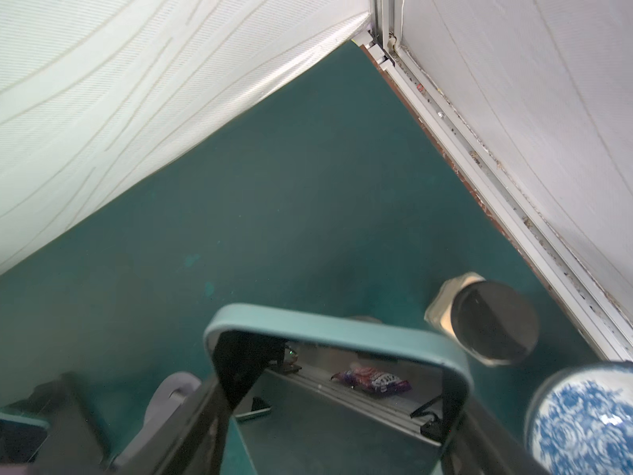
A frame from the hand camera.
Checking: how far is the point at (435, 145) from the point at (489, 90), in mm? 69 mm.
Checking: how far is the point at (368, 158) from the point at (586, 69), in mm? 181 mm.
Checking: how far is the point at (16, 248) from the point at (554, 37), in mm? 639 mm.
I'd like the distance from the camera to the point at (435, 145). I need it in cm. 28 cm.
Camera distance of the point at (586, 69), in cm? 16 cm.
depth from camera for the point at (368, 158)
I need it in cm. 30 cm.
